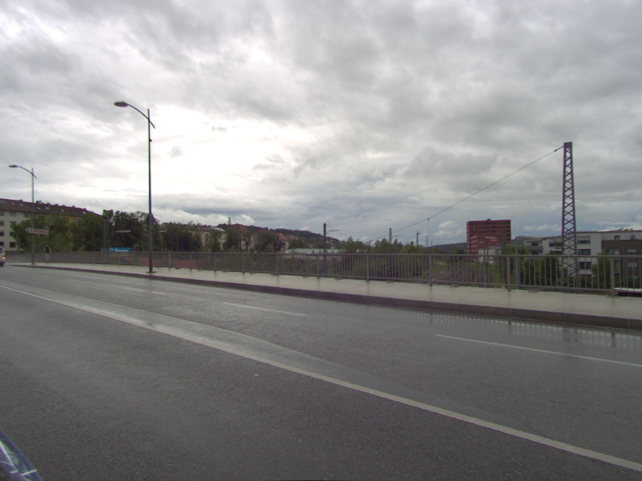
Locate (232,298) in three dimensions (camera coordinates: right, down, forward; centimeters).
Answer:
(-264, 169, 1195)

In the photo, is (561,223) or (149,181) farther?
(561,223)

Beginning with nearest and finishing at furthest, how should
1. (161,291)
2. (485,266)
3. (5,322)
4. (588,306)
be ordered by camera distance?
(5,322), (588,306), (485,266), (161,291)

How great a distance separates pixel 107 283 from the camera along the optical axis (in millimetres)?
17235

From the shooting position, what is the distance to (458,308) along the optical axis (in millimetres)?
9540

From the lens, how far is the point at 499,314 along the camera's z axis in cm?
889

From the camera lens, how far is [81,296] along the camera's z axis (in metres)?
12.4

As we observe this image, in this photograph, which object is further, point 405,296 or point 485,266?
point 485,266

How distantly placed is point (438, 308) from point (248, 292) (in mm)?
7280

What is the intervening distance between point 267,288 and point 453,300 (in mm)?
6562

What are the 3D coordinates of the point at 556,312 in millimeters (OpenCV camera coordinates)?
(4792, 1422, 8254)

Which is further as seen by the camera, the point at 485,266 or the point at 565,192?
the point at 565,192

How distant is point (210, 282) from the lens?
16.3 metres

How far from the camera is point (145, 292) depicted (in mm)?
13621

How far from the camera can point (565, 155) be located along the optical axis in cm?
2419

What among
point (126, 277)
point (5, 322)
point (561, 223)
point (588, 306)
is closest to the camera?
point (5, 322)

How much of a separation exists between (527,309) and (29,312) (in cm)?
1107

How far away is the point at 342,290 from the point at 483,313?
474 centimetres

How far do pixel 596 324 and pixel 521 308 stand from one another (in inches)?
52.7

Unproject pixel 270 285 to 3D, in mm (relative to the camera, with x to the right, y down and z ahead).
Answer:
(-1812, 1571, 14297)

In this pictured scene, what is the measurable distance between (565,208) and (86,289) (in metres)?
25.4

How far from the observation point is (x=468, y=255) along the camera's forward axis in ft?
40.7

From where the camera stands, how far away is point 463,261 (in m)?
12.6
